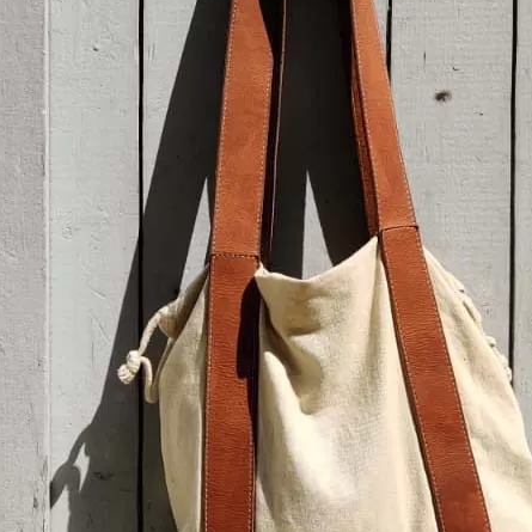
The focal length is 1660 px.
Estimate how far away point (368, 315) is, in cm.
132.3
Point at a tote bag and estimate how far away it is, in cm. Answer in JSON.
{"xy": [335, 426], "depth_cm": 131.8}
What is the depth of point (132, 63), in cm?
143.3
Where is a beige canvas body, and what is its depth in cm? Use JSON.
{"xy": [353, 527], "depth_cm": 129.2}
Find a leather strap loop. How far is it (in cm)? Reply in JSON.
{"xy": [245, 307], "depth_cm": 135.1}
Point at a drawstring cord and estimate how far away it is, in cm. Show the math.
Position in the image: (140, 360)
Edges: (141, 393), (160, 307)
Size in pixels = sqrt((160 - 141)^2 + (393 - 307)^2) = 88 px
Real size: about 7.2 cm
Depth = focal length * real size / size in pixels = 1660 * 7.2 / 88 = 135.8 cm
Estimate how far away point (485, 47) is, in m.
1.416
